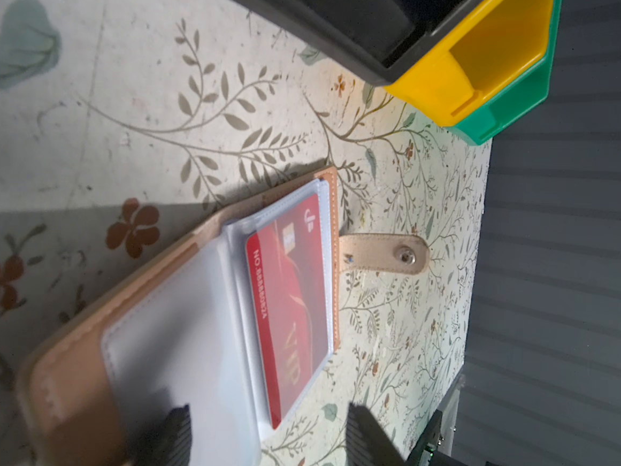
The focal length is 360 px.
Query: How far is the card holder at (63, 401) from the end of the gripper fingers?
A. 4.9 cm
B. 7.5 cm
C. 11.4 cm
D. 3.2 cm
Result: A
